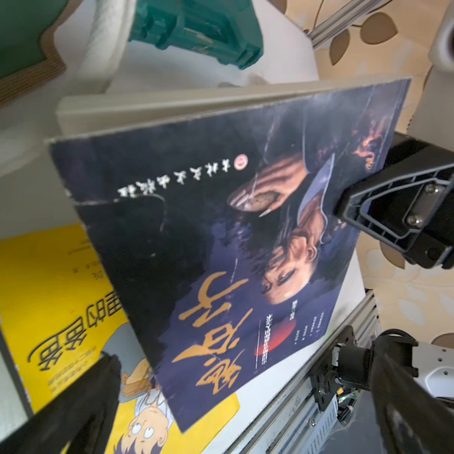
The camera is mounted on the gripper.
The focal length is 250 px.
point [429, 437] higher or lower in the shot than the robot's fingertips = lower
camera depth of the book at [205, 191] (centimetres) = 9.6
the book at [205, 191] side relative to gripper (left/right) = left
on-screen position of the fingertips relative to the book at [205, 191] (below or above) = below
